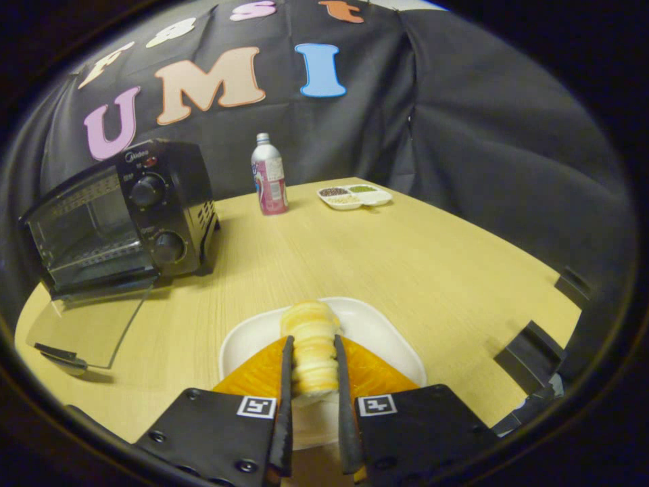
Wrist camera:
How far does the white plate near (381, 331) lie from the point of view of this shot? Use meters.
0.168m
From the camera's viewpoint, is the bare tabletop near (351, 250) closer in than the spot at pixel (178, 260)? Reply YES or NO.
NO
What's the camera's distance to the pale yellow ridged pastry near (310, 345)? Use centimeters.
12.0cm
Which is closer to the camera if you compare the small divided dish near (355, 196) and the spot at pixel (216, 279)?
The spot at pixel (216, 279)
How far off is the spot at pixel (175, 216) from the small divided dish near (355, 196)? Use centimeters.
38.1cm
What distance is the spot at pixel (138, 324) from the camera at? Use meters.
0.174m
